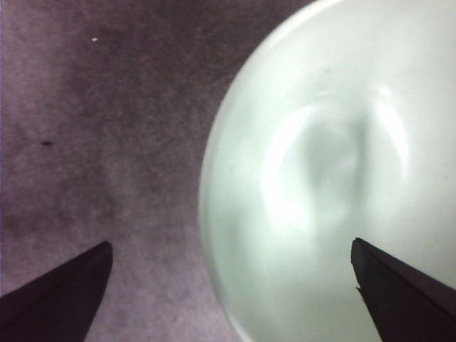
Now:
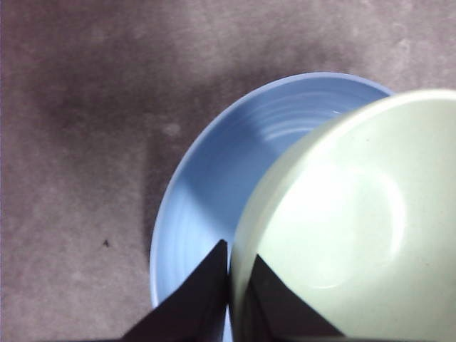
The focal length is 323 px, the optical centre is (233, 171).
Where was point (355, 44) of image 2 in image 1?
out of view
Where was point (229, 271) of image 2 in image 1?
on the gripper
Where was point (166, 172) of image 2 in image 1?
out of view
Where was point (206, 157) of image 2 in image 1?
out of view
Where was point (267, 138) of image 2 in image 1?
out of view
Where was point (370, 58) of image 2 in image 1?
out of view
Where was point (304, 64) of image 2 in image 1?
out of view
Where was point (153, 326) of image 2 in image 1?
on the gripper
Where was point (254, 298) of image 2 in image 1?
on the gripper
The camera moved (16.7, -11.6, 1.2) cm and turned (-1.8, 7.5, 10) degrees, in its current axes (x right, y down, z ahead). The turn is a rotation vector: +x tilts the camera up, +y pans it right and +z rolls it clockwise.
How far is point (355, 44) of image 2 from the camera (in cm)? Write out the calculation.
In image 1: out of view, so can't triangulate
Depth ≈ 21.0 cm
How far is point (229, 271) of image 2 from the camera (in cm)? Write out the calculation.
In image 1: it moves with the camera, so can't triangulate
Depth ≈ 10.5 cm
